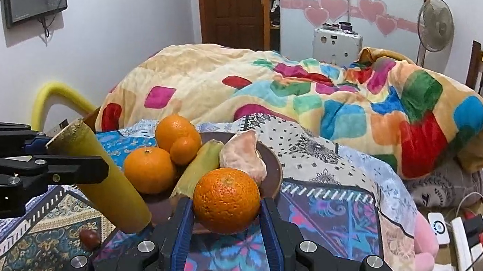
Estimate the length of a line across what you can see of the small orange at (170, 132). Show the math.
Physical span: about 5.0 cm
Endpoints: (156, 138), (192, 124)
Span in pixels = sqrt((192 - 156)^2 + (138 - 124)^2) = 39 px
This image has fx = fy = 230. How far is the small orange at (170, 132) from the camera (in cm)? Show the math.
Depth = focal length * physical span / span in pixels = 230 * 5.0 / 39 = 29.5 cm
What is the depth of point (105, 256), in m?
0.190
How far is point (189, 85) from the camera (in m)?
0.644
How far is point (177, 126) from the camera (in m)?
0.281
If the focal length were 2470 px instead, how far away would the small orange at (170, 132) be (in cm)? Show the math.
Depth = focal length * physical span / span in pixels = 2470 * 5.0 / 39 = 316.7 cm
